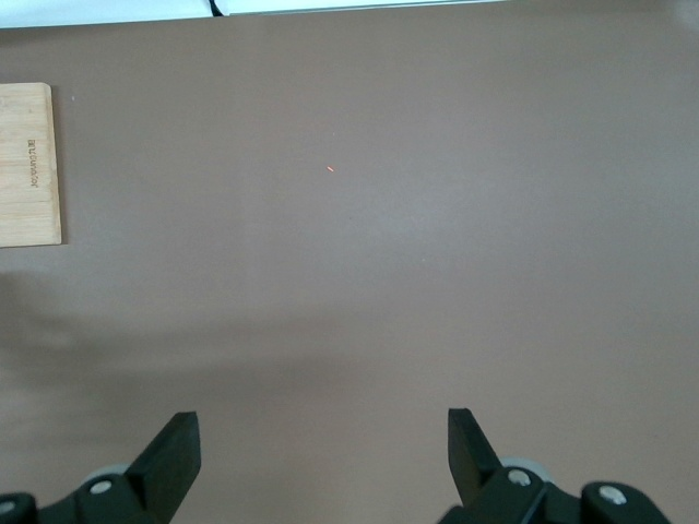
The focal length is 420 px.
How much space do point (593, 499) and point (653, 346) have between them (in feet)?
2.244

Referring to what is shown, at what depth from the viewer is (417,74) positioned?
0.632m

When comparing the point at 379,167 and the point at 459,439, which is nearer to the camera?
the point at 459,439

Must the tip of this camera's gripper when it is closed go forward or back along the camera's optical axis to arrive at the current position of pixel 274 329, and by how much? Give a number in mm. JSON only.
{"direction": "forward", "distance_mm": 475}

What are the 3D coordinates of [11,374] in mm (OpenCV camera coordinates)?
(-520, 170, 639)

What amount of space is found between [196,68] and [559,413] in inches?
29.96

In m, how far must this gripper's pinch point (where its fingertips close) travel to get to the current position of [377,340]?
0.481

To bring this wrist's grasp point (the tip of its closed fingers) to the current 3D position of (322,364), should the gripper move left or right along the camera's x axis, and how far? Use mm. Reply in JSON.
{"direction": "left", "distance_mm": 34}

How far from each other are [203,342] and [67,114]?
0.402m

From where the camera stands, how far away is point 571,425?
0.642 m

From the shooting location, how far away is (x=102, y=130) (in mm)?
633

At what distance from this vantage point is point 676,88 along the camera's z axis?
63.3 centimetres

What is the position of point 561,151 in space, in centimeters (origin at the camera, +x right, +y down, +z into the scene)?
(31.7, -17.0, 63.4)

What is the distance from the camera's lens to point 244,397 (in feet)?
2.100

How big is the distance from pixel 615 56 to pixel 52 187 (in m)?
0.865

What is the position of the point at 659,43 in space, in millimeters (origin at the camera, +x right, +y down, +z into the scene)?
(462, -332, 631)

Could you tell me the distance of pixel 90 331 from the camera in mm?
638

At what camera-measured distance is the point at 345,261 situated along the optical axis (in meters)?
0.637

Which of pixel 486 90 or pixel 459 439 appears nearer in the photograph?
pixel 459 439

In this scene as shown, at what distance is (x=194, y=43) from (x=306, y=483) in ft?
2.259

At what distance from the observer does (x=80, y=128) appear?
632 mm

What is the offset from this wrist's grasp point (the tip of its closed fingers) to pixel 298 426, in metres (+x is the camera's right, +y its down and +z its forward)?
(-0.071, 0.188, 0.477)

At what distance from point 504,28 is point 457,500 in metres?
0.721

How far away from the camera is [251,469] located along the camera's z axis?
642mm
